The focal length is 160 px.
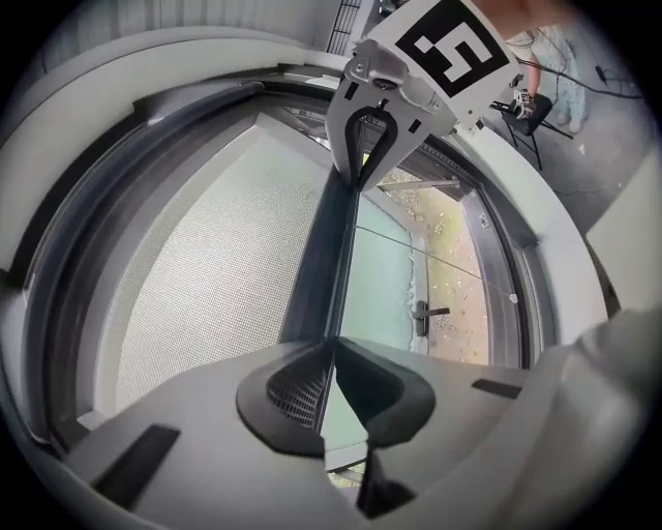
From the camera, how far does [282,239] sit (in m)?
0.324

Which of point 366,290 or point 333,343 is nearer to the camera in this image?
point 333,343

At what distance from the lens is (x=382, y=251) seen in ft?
1.666

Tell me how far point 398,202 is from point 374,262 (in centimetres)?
29.3

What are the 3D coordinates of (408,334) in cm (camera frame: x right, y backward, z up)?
(26.4, -46.6, -23.9)

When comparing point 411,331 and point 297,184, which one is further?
point 411,331

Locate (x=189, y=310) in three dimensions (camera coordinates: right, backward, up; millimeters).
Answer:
(-220, -194, -74)

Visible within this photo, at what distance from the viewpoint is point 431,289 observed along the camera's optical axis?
0.532 m

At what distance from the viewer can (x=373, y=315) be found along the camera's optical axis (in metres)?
0.403

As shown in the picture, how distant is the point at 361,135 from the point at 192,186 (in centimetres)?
32.2

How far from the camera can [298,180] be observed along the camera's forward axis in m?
0.401

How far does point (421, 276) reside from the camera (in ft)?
1.816

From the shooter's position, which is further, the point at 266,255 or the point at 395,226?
the point at 395,226

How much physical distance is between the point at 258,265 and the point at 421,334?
1.754 ft

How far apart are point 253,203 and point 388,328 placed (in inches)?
18.82

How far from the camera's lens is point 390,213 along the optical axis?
1.976 feet

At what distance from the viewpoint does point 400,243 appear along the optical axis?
1.973ft

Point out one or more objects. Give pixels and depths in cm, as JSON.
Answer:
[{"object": "screen", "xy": [208, 280], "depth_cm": 22.4}]
